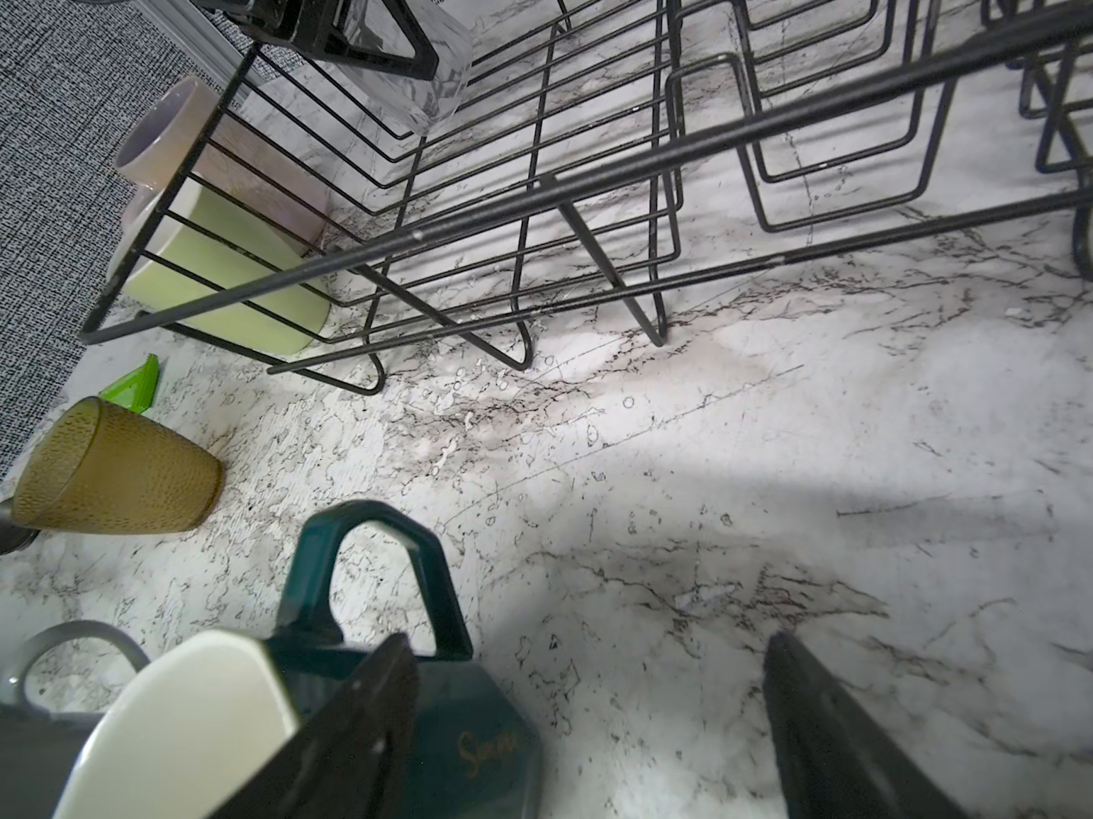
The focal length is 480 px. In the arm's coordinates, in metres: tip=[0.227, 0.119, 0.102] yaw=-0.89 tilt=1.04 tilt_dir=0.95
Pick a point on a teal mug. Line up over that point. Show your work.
Teal mug: pixel (471, 778)
Where the gripper would land: (689, 668)
Gap right in the image ≈ -0.048 m
Gap up in the image ≈ -0.024 m
Image right, in the arm's axes = (cos(yaw), sin(yaw)) = (cos(-0.89), sin(-0.89)) = (0.629, -0.777)
Image up, in the arm's axes = (-sin(yaw), cos(yaw)) = (0.777, 0.629)
Move = gap right × image right + gap up × image up = -0.048 × (0.629, -0.777) + (-0.024) × (0.777, 0.629) = (-0.049, 0.022) m
Goal = tip + move = (0.227, 0.119) + (-0.049, 0.022) = (0.178, 0.141) m
Distance to move = √((-0.049)² + 0.022²) = 0.054 m
Already lined up (within 0.02 m)? 0.054 ≥ 0.02, so no
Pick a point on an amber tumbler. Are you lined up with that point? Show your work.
Amber tumbler: pixel (116, 477)
Where the gripper would land: (689, 668)
Gap right in the image ≈ -0.306 m
Gap up in the image ≈ 0.094 m
Image right, in the arm's axes = (cos(yaw), sin(yaw)) = (cos(-0.89), sin(-0.89)) = (0.629, -0.777)
Image up, in the arm's axes = (-sin(yaw), cos(yaw)) = (0.777, 0.629)
Move = gap right × image right + gap up × image up = -0.306 × (0.629, -0.777) + 0.094 × (0.777, 0.629) = (-0.119, 0.297) m
Goal = tip + move = (0.227, 0.119) + (-0.119, 0.297) = (0.108, 0.416) m
Distance to move = √((-0.119)² + 0.297²) = 0.320 m
Lined up (within 0.02 m)? 0.320 ≥ 0.02, so no
